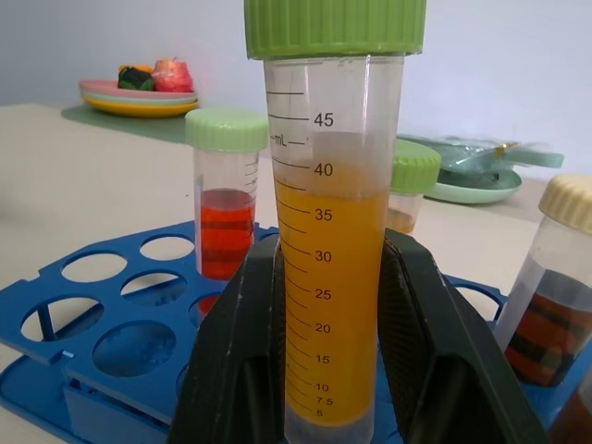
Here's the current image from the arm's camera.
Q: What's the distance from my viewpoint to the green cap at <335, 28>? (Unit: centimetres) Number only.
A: 5.9
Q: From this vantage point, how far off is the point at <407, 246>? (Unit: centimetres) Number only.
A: 8.1
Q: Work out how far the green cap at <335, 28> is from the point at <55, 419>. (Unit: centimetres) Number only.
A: 17.6
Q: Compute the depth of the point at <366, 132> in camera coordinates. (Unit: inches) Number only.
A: 2.7
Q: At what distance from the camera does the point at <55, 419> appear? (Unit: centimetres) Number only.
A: 14.7
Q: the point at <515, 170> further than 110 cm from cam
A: Nope.
